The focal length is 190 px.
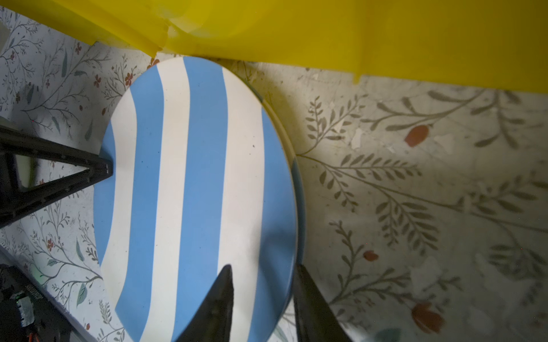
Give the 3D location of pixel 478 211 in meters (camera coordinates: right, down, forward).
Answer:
(0.092, 0.018, 0.082)

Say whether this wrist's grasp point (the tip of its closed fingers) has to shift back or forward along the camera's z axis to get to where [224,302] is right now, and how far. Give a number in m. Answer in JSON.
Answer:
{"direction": "back", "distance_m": 0.021}

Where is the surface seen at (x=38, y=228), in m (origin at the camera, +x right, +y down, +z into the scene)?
(-0.321, 0.083, 0.273)

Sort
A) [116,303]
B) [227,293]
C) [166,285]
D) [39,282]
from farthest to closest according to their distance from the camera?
[39,282] > [116,303] > [166,285] > [227,293]

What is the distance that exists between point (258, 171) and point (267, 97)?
0.156 ft

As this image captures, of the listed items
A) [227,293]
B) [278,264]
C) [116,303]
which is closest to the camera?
[227,293]

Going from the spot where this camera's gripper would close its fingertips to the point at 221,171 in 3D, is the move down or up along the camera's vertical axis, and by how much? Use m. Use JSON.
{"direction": "up", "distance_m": 0.048}

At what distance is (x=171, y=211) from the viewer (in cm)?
14.3

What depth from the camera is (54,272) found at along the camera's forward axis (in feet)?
0.820

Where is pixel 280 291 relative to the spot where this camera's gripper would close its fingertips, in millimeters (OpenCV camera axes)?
(10, 11, 7)

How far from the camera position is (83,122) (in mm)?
224

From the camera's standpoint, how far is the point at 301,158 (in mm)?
115

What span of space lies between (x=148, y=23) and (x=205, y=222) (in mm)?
122

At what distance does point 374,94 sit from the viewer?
10.0 centimetres

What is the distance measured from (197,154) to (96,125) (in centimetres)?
16.4

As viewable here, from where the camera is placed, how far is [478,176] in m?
0.083

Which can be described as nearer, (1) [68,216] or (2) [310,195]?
(2) [310,195]

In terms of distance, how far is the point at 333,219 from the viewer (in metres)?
0.107

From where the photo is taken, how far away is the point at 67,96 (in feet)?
0.794

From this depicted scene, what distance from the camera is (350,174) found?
0.341 feet

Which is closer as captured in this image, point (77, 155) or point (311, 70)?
point (311, 70)

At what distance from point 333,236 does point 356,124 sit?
0.059 meters

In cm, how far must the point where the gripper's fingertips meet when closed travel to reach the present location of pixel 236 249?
2.8

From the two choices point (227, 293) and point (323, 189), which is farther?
point (323, 189)

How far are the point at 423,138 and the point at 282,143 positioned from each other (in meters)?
0.067

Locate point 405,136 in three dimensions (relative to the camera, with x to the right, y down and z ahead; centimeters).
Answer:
(6.9, -1.4, 9.4)

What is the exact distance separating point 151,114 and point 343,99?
142mm
